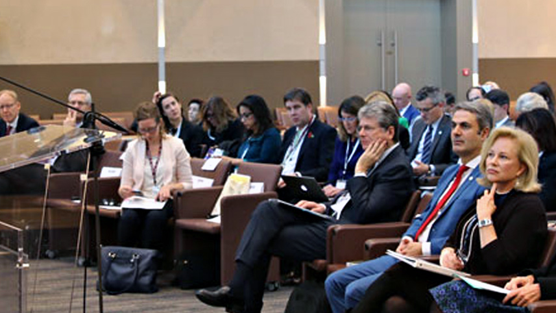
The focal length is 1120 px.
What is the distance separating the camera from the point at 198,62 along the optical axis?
14.8 m

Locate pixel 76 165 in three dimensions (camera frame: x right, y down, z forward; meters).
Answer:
(-0.84, 0.04, 4.68)

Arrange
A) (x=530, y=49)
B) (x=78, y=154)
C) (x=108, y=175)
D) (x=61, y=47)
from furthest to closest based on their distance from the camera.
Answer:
(x=530, y=49)
(x=61, y=47)
(x=108, y=175)
(x=78, y=154)

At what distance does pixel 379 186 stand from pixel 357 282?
1228mm

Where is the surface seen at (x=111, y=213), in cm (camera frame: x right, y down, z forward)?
(-122, 42, 818)

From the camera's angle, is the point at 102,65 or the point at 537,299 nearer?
the point at 537,299

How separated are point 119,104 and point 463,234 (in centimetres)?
1011

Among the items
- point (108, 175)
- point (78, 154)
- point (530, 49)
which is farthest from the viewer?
point (530, 49)

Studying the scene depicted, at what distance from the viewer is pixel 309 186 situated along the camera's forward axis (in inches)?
258

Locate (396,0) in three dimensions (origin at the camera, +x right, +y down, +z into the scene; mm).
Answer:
(1677, -2202, 15981)

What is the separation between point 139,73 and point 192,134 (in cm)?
503

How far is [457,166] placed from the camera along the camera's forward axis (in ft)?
17.4

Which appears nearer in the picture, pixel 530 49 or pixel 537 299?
pixel 537 299

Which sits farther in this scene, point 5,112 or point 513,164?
point 5,112

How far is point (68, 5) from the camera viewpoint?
14136 millimetres

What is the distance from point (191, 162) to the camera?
333 inches

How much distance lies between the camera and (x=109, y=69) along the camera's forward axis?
14.4 m

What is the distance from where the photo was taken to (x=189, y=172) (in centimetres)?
797

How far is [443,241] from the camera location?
16.6ft

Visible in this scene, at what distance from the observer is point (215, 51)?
14930 mm

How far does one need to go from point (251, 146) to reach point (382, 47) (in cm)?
774

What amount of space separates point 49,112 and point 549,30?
775cm

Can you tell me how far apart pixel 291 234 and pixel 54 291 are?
2641mm
